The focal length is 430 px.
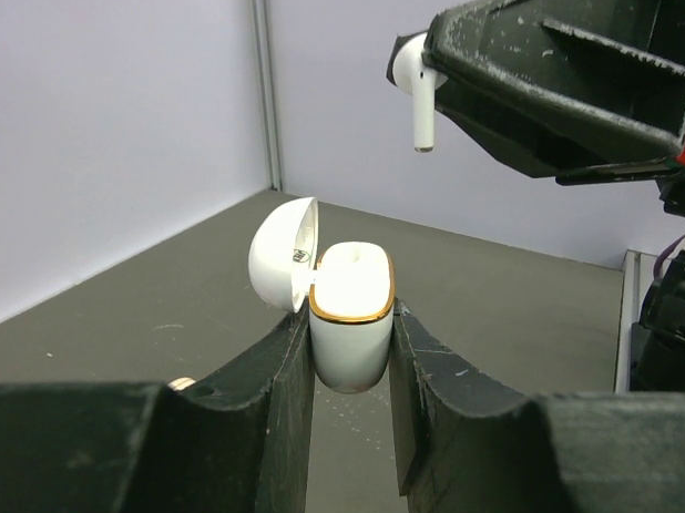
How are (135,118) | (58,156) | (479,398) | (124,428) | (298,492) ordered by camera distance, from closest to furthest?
(124,428) → (479,398) → (298,492) → (58,156) → (135,118)

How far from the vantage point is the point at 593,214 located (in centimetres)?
69.6

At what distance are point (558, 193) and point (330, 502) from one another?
594 mm

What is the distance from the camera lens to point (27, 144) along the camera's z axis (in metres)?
0.582

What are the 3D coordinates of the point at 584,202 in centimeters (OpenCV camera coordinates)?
(39.5, -8.8, 69.4)

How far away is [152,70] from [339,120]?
0.351 metres

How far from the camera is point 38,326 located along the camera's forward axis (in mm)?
571

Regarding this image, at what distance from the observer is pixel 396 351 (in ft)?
0.358

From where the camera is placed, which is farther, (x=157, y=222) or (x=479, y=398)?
(x=157, y=222)

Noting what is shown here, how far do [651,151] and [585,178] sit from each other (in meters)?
0.041

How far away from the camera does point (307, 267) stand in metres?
0.138

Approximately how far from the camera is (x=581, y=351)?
1.666 feet

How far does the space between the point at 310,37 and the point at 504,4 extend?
80.8 centimetres

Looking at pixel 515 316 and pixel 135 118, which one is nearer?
pixel 515 316

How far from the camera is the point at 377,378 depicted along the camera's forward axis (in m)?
0.122

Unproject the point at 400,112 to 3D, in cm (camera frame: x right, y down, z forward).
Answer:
(10.8, -26.7, 79.8)

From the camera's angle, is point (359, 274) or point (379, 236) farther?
point (379, 236)

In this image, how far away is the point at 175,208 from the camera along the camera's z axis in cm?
81.8

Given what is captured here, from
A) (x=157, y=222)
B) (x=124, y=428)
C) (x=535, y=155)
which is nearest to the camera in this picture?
(x=124, y=428)

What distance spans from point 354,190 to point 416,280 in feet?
1.132

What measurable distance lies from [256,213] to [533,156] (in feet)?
2.482

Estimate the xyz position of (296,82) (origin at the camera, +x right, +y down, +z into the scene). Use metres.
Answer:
(-0.095, -0.360, 0.894)

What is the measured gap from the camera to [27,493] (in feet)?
0.098
